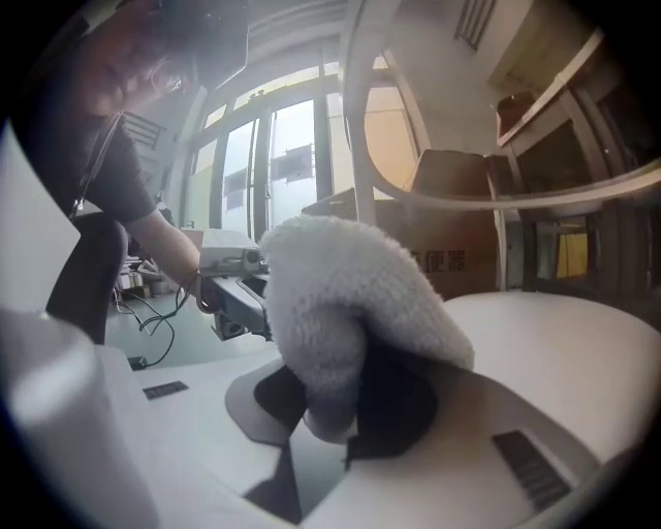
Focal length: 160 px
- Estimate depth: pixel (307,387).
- 71 millimetres
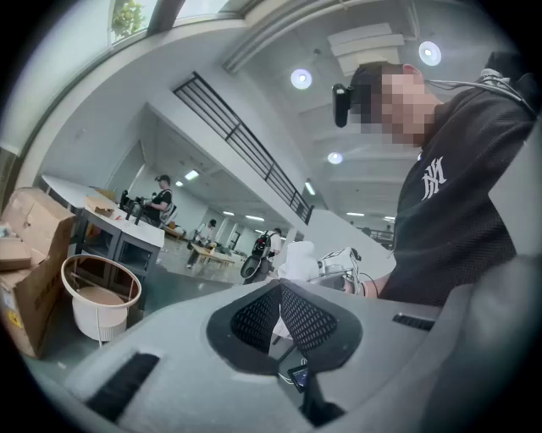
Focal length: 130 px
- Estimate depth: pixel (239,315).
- 65 millimetres
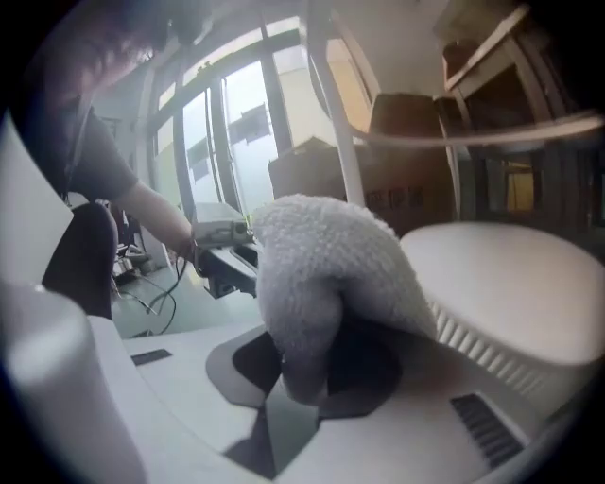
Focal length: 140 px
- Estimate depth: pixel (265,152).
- 1457 millimetres
